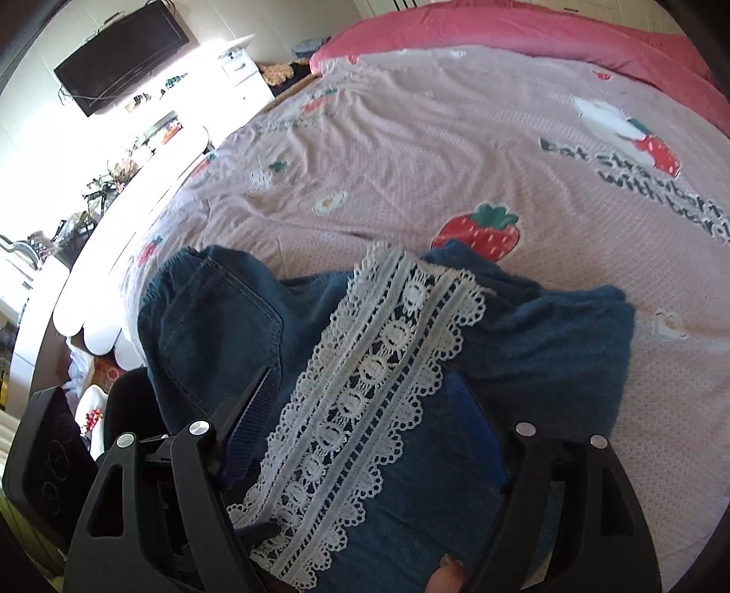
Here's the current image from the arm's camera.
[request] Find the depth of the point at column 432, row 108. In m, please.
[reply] 0.295 meters
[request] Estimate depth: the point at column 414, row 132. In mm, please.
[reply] 275 millimeters
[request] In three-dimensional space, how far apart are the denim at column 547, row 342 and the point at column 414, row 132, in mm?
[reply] 272 millimeters
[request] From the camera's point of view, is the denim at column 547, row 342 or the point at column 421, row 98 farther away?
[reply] the point at column 421, row 98
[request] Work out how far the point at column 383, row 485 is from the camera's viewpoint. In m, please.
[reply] 0.108 meters
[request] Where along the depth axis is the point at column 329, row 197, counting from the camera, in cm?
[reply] 27.2 centimeters
